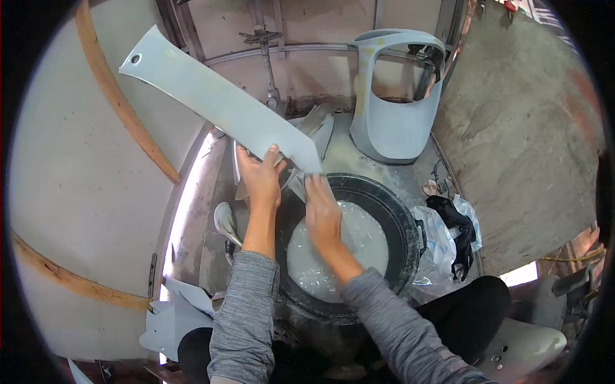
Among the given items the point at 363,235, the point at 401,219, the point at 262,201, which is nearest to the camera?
the point at 262,201

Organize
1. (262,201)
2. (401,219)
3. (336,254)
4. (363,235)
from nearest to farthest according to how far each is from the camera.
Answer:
(262,201) → (336,254) → (401,219) → (363,235)

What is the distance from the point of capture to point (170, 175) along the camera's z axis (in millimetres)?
750

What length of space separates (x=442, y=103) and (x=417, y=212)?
670mm

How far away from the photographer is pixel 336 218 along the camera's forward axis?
1.207ft

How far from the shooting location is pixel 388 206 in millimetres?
632

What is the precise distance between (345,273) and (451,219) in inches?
23.21

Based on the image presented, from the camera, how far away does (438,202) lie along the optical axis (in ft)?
2.417

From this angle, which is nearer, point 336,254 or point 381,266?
point 336,254

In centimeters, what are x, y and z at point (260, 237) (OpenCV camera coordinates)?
(-7.9, 6.1, 29.9)

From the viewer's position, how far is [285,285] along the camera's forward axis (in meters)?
0.520

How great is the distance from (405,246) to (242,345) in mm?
532

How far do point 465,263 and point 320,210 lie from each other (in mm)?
693

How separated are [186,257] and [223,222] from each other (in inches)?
10.77

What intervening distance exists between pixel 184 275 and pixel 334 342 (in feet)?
2.204

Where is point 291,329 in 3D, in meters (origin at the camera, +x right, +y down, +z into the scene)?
(-0.067, 0.445, 0.562)

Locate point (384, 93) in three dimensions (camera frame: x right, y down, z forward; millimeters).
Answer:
(490, -698, 1113)

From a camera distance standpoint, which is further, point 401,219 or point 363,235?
point 363,235

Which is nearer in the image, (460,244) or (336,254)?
(336,254)

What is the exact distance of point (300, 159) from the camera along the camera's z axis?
0.391 m

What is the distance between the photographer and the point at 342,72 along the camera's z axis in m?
0.952

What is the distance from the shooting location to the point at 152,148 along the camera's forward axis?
24.78 inches

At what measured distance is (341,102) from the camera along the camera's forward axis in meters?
1.107
